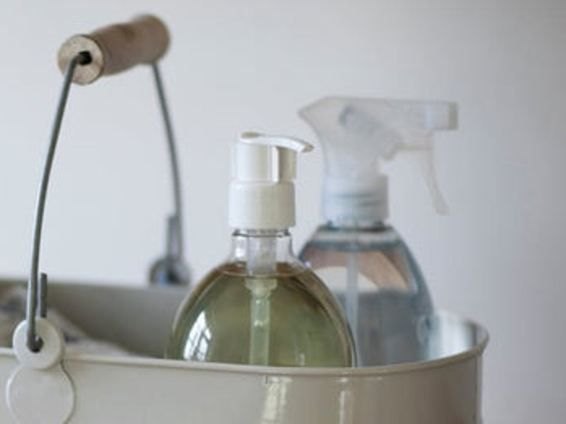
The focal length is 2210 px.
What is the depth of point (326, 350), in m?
1.103
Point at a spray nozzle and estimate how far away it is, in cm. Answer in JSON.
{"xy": [372, 145], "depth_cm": 118.6}
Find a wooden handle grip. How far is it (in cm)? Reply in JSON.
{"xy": [115, 47], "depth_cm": 112.8}
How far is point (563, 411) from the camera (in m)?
1.431
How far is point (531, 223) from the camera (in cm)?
140.5
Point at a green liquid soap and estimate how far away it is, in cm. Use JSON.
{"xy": [263, 278], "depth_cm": 110.0}
